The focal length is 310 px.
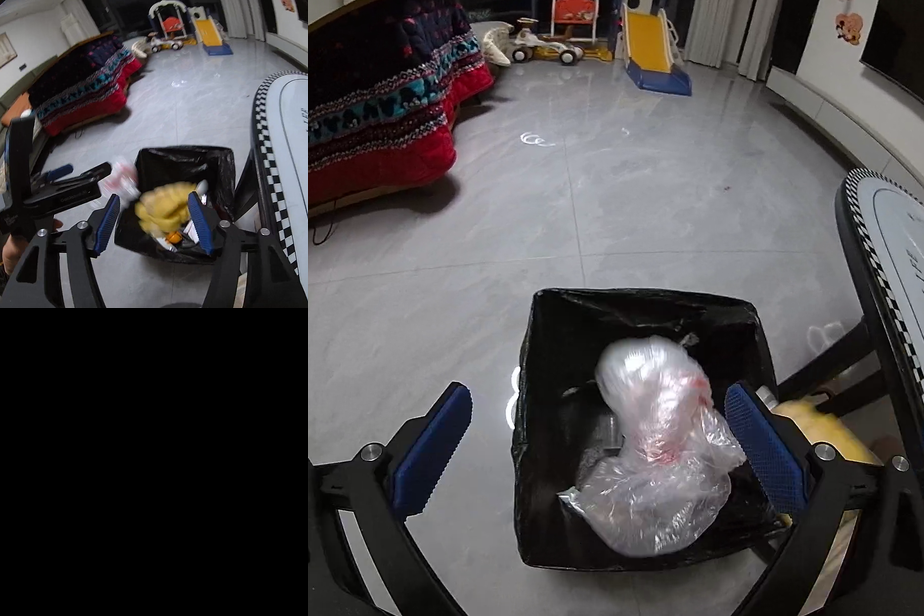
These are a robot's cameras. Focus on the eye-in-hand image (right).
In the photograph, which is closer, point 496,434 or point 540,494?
point 540,494

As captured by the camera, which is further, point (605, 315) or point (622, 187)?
point (622, 187)

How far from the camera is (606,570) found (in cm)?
24.0

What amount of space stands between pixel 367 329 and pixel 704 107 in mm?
2016

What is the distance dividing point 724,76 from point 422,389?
357.1 cm

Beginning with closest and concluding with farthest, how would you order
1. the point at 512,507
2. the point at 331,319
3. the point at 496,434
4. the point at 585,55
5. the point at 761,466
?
1. the point at 761,466
2. the point at 512,507
3. the point at 496,434
4. the point at 331,319
5. the point at 585,55

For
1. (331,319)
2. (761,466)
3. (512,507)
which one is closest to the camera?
(761,466)

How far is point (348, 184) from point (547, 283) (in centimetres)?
73.7

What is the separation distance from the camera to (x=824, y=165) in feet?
4.92

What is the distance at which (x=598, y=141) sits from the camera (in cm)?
112.1

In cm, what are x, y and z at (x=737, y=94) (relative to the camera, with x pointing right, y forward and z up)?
(105.1, 204.6, 179.2)

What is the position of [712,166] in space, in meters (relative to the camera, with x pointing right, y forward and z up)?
(0.393, 1.129, 0.566)

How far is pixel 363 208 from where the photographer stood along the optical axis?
2.532 feet

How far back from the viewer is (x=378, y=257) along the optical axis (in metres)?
0.67

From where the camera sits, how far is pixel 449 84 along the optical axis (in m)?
0.84

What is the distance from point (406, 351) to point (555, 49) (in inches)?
96.75

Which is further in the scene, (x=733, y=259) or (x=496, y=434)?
(x=733, y=259)

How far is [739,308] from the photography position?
42.4cm

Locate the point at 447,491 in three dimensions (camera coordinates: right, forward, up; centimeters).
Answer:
(-28.9, 41.8, -32.4)

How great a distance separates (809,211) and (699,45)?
2.80m

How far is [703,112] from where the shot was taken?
1.55 metres

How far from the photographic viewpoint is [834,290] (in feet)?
2.76

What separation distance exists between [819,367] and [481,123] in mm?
1508
